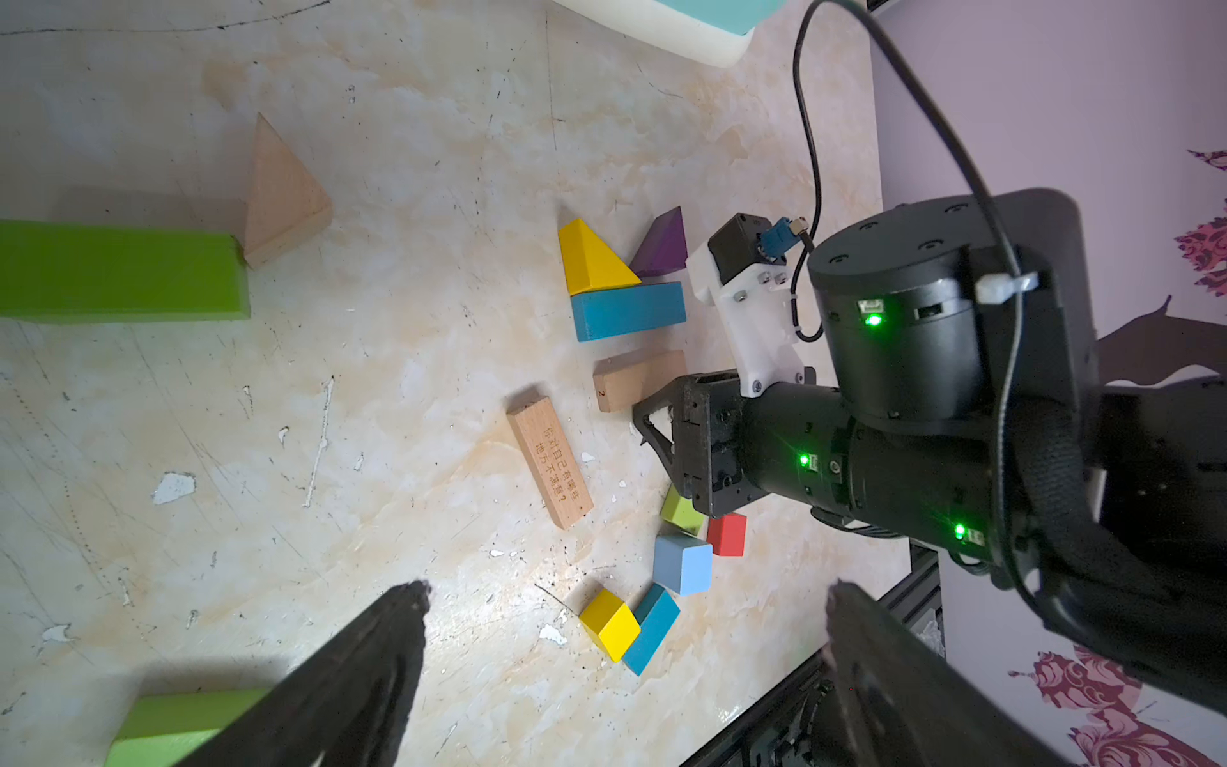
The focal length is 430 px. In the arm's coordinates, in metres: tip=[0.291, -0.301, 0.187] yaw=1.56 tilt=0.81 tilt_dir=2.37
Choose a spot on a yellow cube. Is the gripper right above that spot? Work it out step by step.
Yellow cube: at (607, 616)
Spot straight below the gripper: (435, 489)
Gap right in the image ~ 0.102 m
Gap up in the image ~ -0.083 m
Image right, in the arm's axes = (cos(yaw), sin(yaw)) = (cos(1.56), sin(1.56)) = (0.011, 1.000)
Image up, in the arm's axes = (-sin(yaw), cos(yaw)) = (-1.000, 0.011)
Move = gap right * image right + gap up * image up = 0.102 * (0.011, 1.000) + (-0.083) * (-1.000, 0.011) = (0.084, 0.101) m
New position = tip + move = (0.291, -0.301) + (0.084, 0.101) = (0.375, -0.200) m
Distance to move = sqrt(0.084**2 + 0.101**2) = 0.131 m
Lined up (within 0.02 m)? 0.131 >= 0.02, so no
